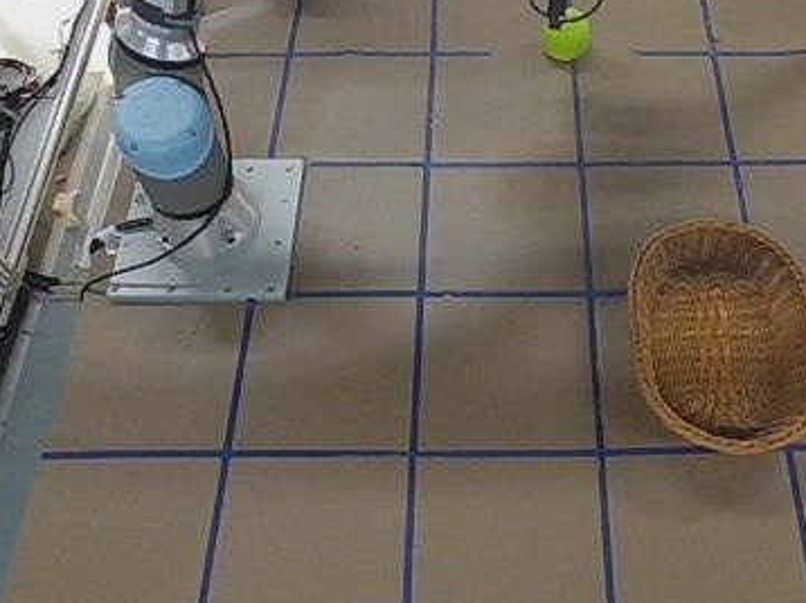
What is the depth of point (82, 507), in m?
1.03
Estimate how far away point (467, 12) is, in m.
1.47
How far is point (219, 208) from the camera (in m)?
1.13
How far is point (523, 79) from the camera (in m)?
1.39
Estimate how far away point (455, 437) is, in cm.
107.5
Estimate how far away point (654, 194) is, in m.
1.27
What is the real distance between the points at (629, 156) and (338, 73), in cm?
50.8
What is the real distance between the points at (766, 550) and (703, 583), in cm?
9.0
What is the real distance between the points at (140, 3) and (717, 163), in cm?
84.2
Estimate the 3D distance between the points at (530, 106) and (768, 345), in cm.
55.3
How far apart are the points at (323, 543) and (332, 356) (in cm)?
25.7
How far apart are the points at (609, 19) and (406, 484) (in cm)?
90.8
